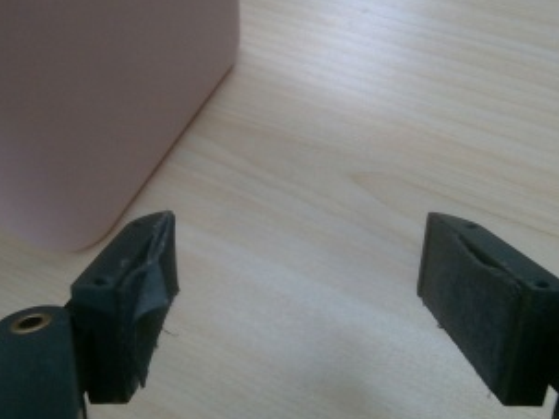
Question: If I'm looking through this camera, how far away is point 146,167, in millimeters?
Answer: The depth is 172 millimeters.

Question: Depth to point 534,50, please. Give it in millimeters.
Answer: Somewhere near 230 millimeters.

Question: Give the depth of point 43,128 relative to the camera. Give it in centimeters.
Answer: Maybe 11.3 centimeters.

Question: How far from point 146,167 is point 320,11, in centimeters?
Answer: Roughly 14.5 centimeters.

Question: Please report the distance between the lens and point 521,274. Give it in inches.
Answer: Close to 2.8 inches.

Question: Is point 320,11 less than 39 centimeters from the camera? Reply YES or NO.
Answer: YES

